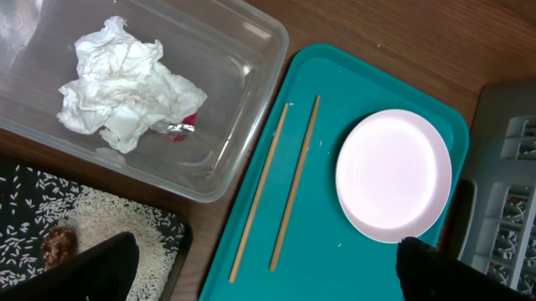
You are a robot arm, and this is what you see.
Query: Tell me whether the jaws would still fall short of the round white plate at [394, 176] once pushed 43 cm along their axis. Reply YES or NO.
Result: NO.
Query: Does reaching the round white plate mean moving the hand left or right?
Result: Right.
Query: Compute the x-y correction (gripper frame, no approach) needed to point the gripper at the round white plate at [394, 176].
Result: Right by 18.2 cm; down by 13.5 cm.
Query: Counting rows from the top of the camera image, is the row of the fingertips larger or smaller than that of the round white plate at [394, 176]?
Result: Larger.
